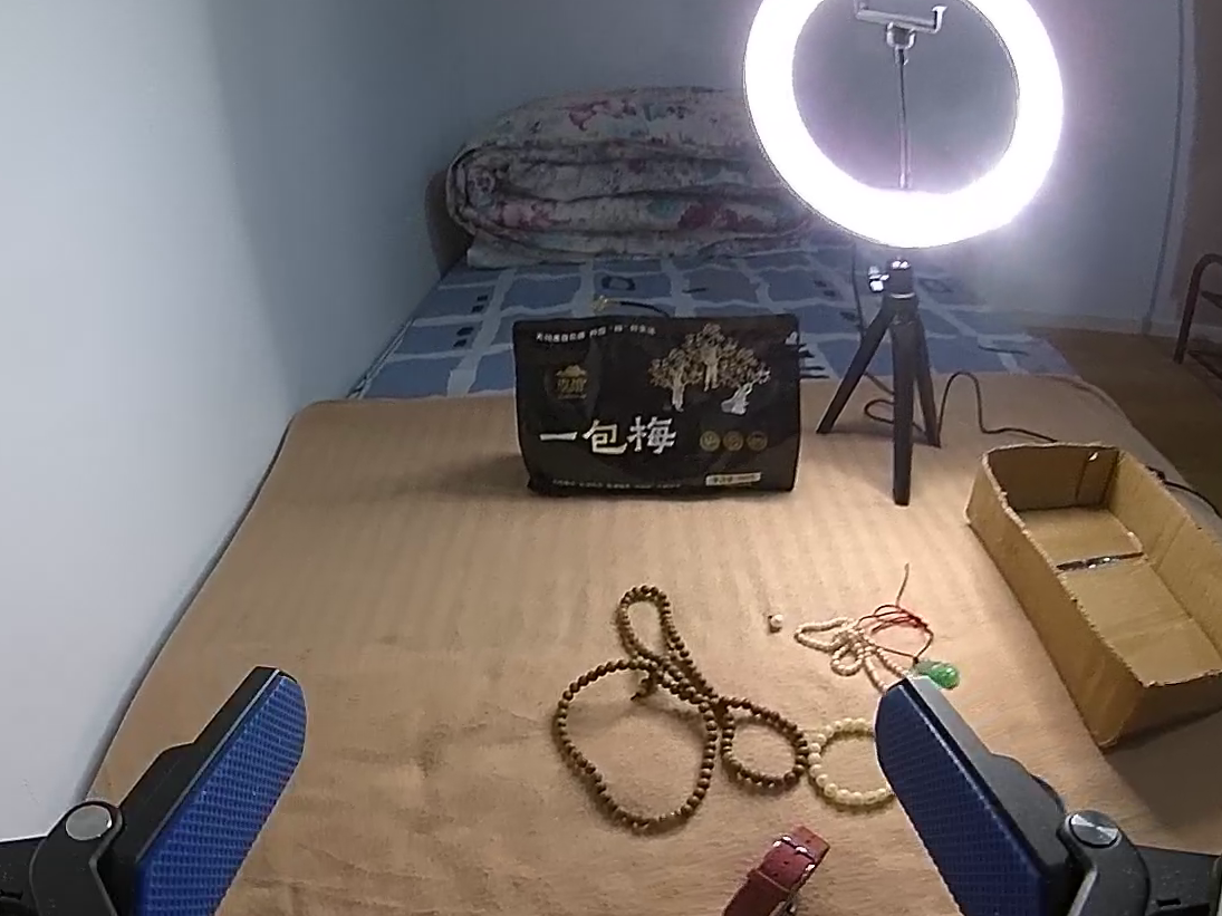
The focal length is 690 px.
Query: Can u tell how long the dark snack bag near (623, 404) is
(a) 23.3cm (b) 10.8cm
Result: (a)
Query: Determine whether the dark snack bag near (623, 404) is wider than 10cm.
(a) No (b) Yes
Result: (b)
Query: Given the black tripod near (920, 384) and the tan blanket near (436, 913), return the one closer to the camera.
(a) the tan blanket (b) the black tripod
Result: (a)
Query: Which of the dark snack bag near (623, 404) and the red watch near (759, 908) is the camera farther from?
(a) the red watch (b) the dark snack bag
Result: (b)
